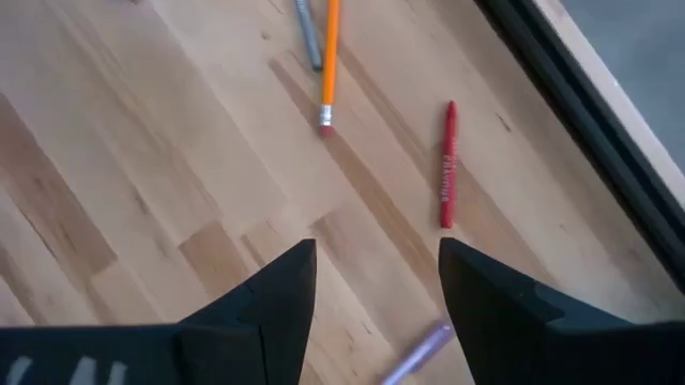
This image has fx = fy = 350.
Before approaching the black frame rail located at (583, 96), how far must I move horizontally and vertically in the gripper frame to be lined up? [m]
Right 0.14 metres, then up 0.04 metres
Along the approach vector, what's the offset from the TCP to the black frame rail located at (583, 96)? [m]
0.14 metres
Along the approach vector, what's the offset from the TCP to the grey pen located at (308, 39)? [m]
0.17 metres
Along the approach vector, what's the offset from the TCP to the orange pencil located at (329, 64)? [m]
0.16 metres
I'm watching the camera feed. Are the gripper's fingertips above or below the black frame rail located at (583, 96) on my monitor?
Below
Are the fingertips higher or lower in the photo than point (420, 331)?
Higher
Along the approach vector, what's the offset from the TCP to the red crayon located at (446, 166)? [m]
0.14 metres
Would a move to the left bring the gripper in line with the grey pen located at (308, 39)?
Yes
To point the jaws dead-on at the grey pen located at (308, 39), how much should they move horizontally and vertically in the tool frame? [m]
Left 0.04 metres, then up 0.07 metres
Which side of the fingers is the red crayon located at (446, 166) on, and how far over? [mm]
Right 57 millimetres
